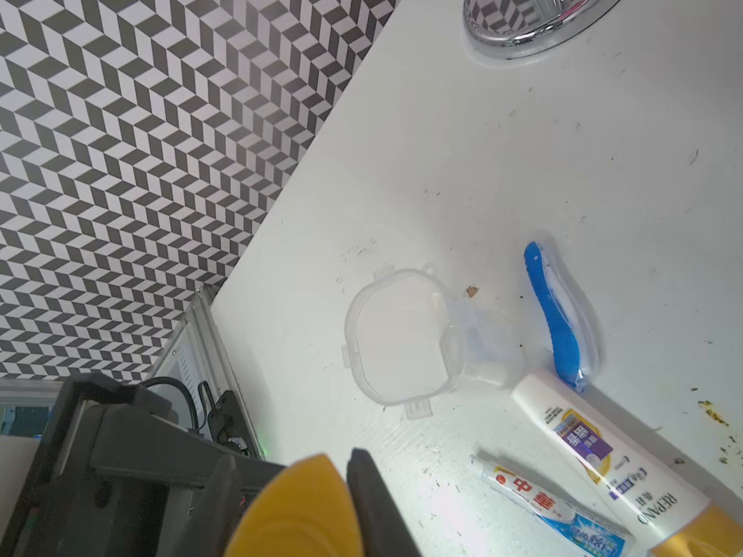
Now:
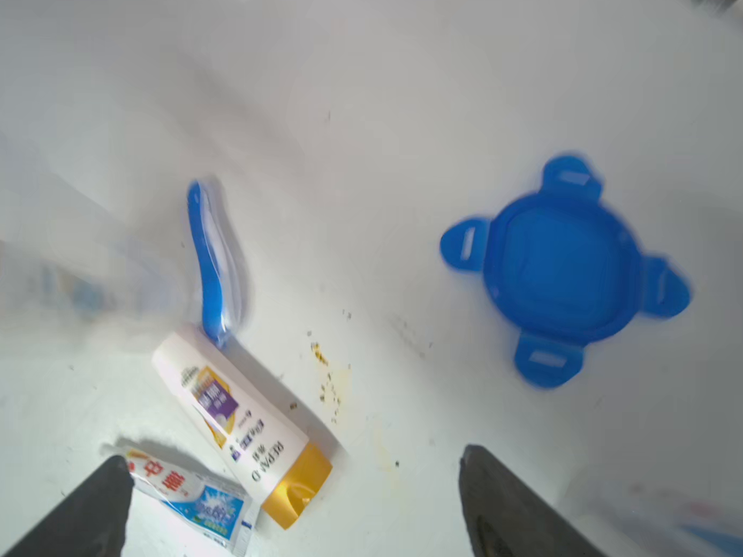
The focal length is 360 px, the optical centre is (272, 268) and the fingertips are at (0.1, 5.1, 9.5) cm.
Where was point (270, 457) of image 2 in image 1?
[660, 506]
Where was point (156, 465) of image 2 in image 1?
[524, 483]
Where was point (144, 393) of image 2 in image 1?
[501, 420]
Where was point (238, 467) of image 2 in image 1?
[619, 507]
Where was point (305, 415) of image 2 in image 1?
[700, 474]
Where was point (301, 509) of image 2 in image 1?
out of view
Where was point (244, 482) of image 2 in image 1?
[625, 522]
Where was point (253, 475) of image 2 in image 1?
[639, 518]
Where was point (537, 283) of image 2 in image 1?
out of view
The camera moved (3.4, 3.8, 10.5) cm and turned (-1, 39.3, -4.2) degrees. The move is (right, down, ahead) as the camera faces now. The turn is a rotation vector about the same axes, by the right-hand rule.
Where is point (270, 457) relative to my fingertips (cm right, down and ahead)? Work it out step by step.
Same point in image 1: (660, 506)
Lens distortion: small, but non-square pixels can throw off triangulation
Depth by eye ≈ 19.7 cm
Right of the camera ≈ -0.2 cm
Down from the camera ≈ 9.7 cm
Offset = (right, down, depth) - fingertips = (-0.2, 9.7, 19.7) - (0.1, 5.1, 9.5) = (-0.3, 4.6, 10.2) cm
Would the fingertips close on that exact spot? no
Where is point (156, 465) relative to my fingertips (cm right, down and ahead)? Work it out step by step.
Same point in image 1: (524, 483)
Lens distortion: small
With the camera's turn undone = (524, 483) rotated by (1, -39.3, 4.2) degrees = (232, 446)
Parallax in x = 232 - 156 = 76 px
Pixels from centre = 232 - 272 = -40 px
Depth = (focal length · move right - pixels from centre · move ahead) / parallax = (360 · 3.4 - (-40) · 10.5) / 76 = (1224 - (-420)) / 76 = 1644 / 76 = 21.6 cm
Right of the camera ≈ -7.1 cm
Down from the camera ≈ 11.1 cm
Offset = (right, down, depth) - fingertips = (-7.1, 11.1, 21.6) - (0.1, 5.1, 9.5) = (-7.2, 6.0, 12.1) cm
Would the fingertips close on that exact spot? no
